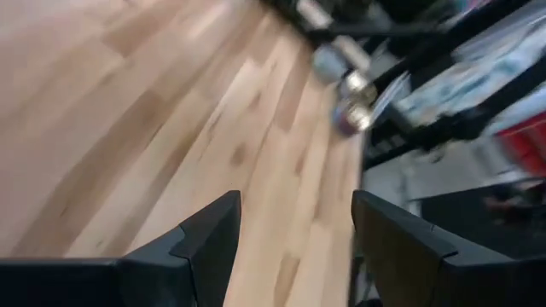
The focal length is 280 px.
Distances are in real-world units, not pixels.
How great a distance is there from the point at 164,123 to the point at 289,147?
21.2 centimetres

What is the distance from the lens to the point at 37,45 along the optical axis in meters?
0.297

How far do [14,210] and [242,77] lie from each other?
34.8 centimetres

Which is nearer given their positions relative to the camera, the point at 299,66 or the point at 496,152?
the point at 299,66

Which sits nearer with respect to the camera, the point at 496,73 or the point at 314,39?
the point at 314,39

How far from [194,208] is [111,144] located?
117 mm

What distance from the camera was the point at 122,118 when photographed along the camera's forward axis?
12.69 inches

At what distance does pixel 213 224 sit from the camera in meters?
0.074

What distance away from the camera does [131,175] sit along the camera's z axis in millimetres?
305

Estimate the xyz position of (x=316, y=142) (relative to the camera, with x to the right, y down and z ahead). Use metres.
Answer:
(0.079, -0.025, 0.530)

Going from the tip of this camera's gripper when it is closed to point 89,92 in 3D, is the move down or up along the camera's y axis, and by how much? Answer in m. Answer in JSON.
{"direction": "up", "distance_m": 0.091}

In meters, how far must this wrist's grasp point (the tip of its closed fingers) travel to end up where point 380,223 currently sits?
0.034

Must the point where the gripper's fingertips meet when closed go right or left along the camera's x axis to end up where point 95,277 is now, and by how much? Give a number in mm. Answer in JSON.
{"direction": "left", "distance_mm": 33}

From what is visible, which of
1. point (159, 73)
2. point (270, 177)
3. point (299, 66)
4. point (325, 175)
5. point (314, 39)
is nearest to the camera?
point (159, 73)

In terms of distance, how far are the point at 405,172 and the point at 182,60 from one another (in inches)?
100.40

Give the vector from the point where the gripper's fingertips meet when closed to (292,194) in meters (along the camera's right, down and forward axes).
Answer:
(0.018, 0.042, 0.329)

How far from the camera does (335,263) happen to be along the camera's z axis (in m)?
0.437

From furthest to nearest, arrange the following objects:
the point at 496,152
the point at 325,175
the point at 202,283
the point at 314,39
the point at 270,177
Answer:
the point at 496,152 > the point at 314,39 > the point at 325,175 > the point at 270,177 > the point at 202,283

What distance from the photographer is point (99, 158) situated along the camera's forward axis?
291mm

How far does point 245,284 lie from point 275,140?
22.8cm

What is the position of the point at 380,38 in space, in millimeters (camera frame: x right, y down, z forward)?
(240, -265, 621)

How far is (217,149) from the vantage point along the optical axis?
387 mm

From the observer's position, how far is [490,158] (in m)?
4.043

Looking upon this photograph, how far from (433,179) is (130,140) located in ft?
10.330

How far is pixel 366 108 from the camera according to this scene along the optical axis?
626mm

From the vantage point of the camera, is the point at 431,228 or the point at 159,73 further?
the point at 159,73

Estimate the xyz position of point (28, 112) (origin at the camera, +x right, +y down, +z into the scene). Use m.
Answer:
(-0.242, -0.043, 0.269)
